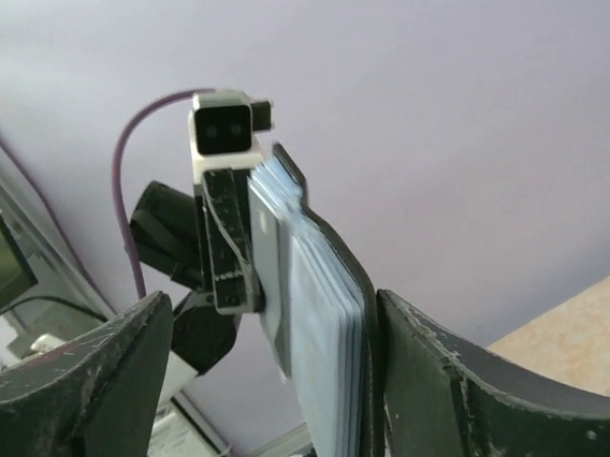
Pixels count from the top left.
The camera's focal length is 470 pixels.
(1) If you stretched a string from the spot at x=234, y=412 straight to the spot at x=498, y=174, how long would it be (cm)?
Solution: about 60.7 centimetres
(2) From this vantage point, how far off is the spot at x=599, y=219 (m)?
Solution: about 0.746 metres
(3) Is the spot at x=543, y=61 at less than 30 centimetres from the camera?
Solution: no
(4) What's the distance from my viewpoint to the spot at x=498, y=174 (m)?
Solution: about 0.726 metres
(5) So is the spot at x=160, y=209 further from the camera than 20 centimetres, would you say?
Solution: yes
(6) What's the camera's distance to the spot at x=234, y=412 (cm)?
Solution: about 83.4 centimetres
